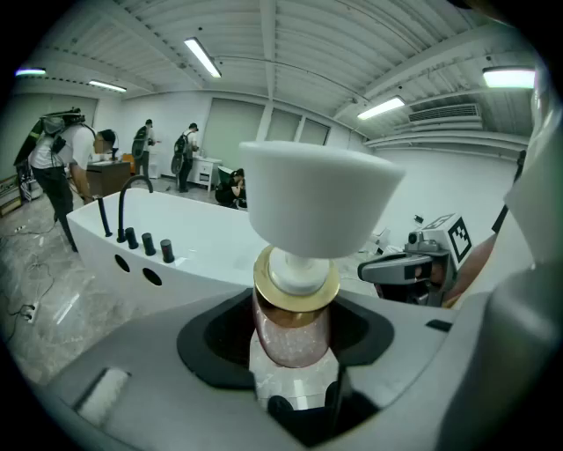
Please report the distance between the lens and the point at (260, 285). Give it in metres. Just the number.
0.08
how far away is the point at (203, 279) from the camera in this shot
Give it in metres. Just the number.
0.44
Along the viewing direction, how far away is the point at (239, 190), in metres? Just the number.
2.30
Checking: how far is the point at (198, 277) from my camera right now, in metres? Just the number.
0.43
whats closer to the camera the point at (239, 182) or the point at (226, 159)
point at (239, 182)
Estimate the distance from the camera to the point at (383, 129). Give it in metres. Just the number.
2.38
